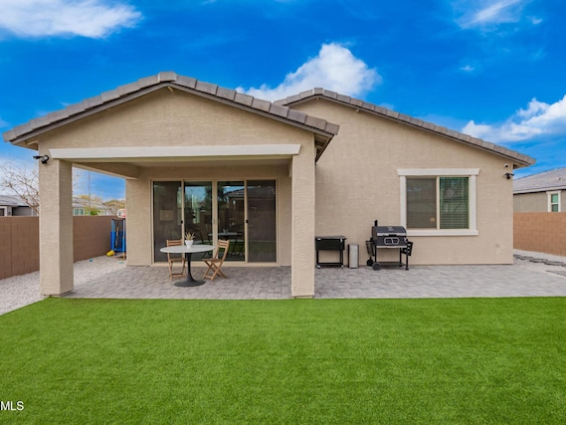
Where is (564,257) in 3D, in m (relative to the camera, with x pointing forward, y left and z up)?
(11.99, -10.55, -1.68)

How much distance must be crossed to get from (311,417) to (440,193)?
9.09 metres

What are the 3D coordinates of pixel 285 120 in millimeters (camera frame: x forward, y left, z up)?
(5974, -51, 1775)

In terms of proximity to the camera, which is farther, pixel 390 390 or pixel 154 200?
pixel 154 200

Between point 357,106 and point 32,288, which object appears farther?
point 357,106

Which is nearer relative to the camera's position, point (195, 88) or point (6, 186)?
point (195, 88)

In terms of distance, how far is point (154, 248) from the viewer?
9.99 meters

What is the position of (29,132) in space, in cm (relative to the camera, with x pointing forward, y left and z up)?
(599, 509, 160)

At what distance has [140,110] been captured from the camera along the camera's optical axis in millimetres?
6185

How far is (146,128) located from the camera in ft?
20.3

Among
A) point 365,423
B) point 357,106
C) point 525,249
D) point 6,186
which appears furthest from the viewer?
point 6,186

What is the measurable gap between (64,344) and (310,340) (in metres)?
3.32

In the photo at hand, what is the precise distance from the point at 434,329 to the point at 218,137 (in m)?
5.02

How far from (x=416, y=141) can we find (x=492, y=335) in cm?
686

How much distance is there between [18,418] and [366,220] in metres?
8.94

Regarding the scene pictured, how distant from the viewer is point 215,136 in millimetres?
6159

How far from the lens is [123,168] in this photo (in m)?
8.79

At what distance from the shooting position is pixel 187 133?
618cm

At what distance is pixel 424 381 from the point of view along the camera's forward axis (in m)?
3.24

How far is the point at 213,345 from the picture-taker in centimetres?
403

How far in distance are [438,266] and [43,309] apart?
399 inches

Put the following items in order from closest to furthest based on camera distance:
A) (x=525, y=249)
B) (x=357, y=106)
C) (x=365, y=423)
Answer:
(x=365, y=423) < (x=357, y=106) < (x=525, y=249)

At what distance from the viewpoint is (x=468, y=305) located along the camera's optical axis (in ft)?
19.1
